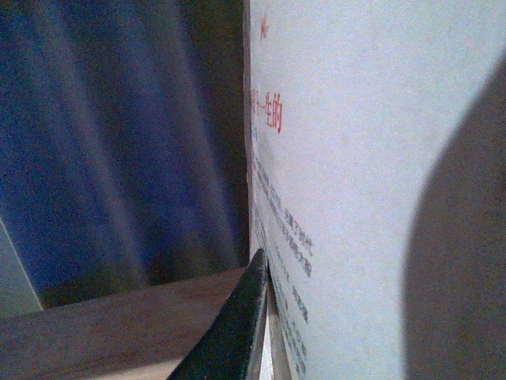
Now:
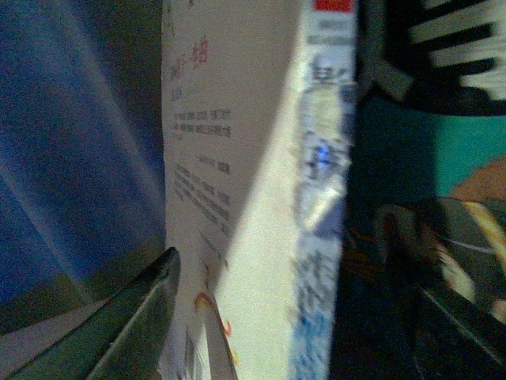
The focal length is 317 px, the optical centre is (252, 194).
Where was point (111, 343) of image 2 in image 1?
on the gripper
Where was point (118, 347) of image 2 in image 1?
on the gripper
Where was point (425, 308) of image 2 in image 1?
on the gripper
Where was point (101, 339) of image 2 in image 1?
on the gripper
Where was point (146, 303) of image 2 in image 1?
on the gripper
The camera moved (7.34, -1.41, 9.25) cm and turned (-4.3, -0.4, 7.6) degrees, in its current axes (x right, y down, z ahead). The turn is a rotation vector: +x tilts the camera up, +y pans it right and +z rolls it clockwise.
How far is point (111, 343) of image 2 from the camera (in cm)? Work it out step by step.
Same point in image 1: it moves with the camera, so can't triangulate
Depth ≈ 6.3 cm
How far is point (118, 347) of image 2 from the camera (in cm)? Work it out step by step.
Same point in image 1: it moves with the camera, so can't triangulate
Depth ≈ 6.6 cm
